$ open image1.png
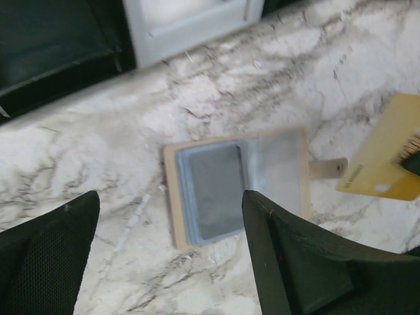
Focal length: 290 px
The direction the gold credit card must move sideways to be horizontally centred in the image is left.
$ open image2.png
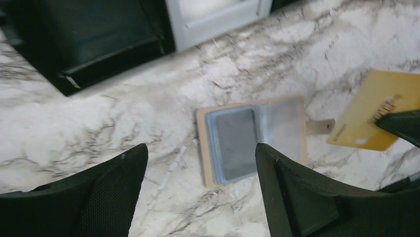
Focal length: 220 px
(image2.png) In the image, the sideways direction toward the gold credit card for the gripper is right.
